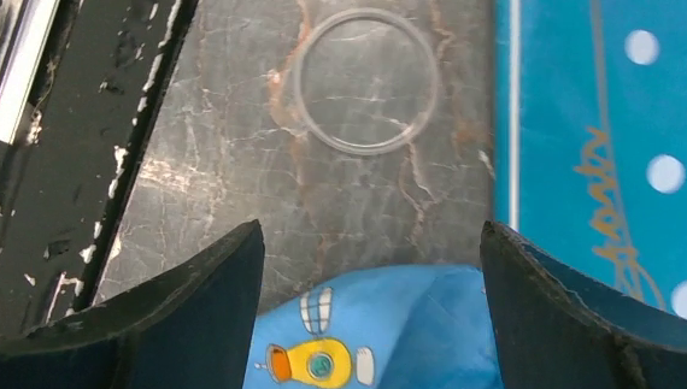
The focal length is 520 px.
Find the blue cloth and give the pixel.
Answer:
(400, 365)

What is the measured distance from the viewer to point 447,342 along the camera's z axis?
260mm

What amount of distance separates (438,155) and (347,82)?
0.056m

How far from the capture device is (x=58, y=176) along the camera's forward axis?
24.4 centimetres

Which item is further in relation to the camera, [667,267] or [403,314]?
[667,267]

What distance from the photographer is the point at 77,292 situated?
254 millimetres

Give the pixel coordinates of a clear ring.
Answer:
(363, 81)

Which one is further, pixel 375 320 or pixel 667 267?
pixel 667 267

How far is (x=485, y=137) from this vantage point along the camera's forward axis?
248 mm

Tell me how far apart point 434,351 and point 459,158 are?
0.315ft

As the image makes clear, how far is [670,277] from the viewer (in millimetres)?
249

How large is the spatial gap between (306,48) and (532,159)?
11.4 cm

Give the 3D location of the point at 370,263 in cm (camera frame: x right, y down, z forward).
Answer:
(1.4, 3.3, 25.6)

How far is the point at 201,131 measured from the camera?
9.59 inches

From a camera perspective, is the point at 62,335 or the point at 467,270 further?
the point at 467,270

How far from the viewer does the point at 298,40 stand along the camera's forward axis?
0.238 metres

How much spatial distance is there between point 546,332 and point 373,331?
0.136m

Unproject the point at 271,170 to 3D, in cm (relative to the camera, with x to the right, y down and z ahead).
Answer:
(-3.3, -1.2, 24.7)

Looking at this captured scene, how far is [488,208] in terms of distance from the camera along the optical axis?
25.4 centimetres
